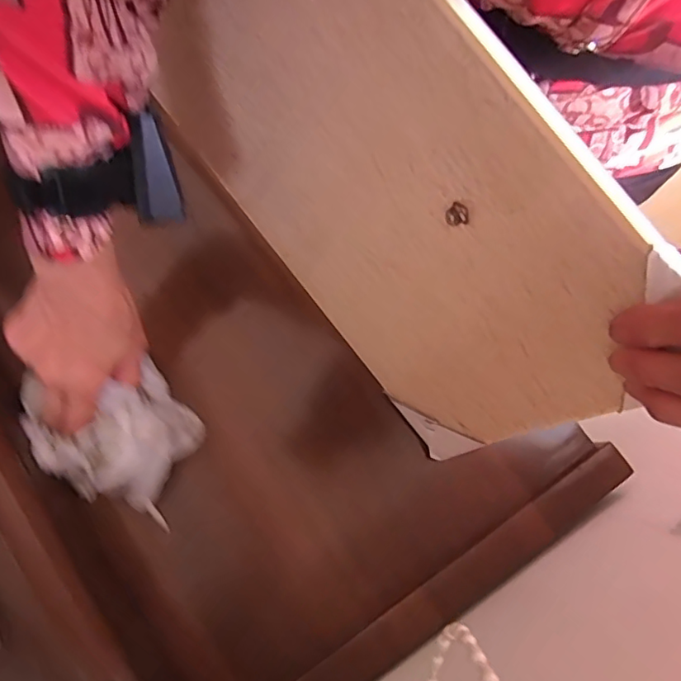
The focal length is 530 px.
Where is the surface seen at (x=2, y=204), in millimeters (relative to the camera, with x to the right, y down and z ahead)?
(-365, -147, 571)

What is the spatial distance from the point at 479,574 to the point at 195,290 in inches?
16.37

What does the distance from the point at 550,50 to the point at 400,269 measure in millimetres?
155

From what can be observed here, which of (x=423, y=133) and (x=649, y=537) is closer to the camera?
(x=423, y=133)

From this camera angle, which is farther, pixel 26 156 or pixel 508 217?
pixel 26 156

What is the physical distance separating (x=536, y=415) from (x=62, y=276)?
0.321m

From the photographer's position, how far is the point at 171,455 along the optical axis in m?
0.410

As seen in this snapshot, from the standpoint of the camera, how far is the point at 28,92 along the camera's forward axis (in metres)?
0.278

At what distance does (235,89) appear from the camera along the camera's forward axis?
36.1 centimetres

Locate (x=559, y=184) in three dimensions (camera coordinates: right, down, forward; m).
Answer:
(0.093, -0.066, 0.225)

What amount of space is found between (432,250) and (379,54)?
0.105 meters

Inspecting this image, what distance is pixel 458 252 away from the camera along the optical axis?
0.290 m

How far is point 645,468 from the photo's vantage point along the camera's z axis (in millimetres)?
426

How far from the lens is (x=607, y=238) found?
223 millimetres

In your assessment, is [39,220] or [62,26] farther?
[39,220]

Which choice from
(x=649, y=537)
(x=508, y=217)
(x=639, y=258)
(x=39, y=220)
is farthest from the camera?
(x=649, y=537)

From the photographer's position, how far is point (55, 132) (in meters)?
0.291

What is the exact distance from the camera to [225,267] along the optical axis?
0.618m

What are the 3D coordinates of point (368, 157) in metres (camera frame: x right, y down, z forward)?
(0.016, -0.103, 0.297)

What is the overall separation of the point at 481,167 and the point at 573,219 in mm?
49

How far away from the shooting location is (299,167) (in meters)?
0.347

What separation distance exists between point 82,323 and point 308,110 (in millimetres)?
205

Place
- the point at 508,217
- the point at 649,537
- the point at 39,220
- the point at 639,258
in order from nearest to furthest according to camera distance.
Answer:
the point at 639,258
the point at 508,217
the point at 39,220
the point at 649,537
